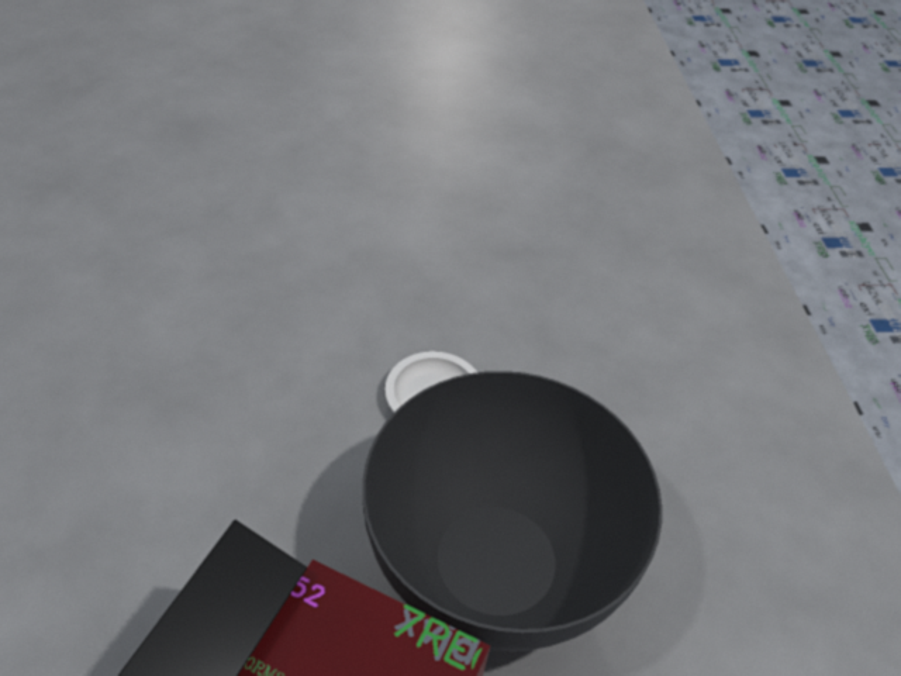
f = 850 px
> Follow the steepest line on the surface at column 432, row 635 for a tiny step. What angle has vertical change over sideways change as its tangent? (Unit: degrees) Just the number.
0
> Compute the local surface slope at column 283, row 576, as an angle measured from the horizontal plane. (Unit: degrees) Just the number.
19
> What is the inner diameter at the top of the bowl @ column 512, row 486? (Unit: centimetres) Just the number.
12.5
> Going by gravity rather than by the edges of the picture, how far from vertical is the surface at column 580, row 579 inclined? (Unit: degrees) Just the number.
44
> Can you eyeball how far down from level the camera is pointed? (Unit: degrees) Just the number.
48
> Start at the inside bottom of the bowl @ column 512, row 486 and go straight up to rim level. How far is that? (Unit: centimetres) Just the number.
6.5
